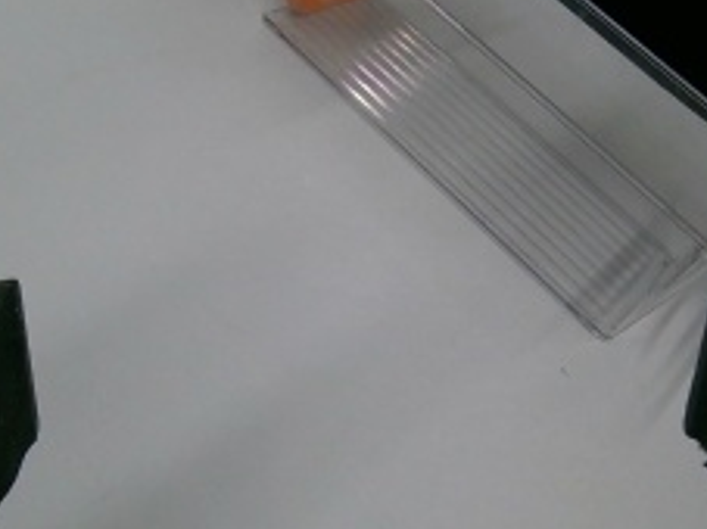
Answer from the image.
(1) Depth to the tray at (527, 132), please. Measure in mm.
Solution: roughly 405 millimetres
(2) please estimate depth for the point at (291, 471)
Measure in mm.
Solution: roughly 234 millimetres
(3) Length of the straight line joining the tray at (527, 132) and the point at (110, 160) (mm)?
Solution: roughly 239 millimetres
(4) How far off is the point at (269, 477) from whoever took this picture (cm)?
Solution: roughly 23.0 centimetres
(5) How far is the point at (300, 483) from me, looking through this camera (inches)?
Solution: roughly 9.2 inches
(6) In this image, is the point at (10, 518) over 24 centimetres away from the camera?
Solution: no
